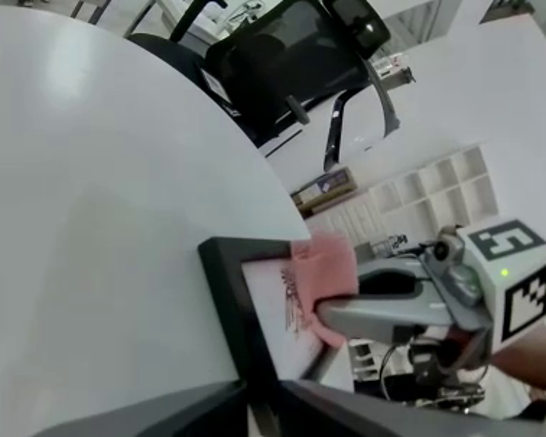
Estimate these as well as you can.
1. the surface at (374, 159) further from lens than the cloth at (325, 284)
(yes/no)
Yes
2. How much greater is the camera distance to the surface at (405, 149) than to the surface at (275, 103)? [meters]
1.06
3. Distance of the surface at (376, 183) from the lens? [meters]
2.14
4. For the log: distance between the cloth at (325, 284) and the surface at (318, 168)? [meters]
1.18
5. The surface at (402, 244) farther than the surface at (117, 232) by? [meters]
1.73
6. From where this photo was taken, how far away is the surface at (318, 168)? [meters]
1.27
